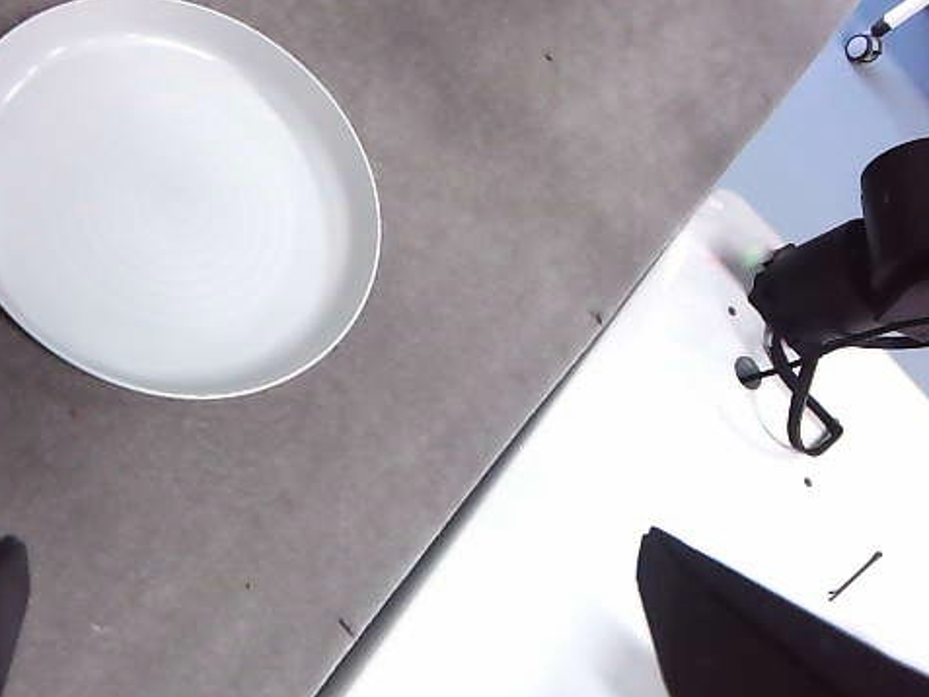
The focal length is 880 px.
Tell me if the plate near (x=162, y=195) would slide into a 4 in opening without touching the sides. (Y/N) N
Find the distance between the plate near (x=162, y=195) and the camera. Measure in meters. 0.390 m.
